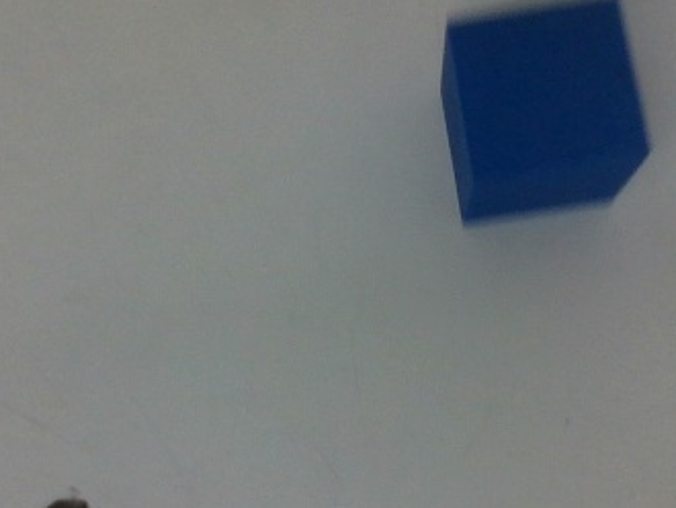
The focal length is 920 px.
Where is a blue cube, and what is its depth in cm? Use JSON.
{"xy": [539, 85], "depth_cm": 25.9}
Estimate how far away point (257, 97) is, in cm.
32.1
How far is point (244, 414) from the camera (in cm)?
30.3
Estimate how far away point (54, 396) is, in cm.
30.9
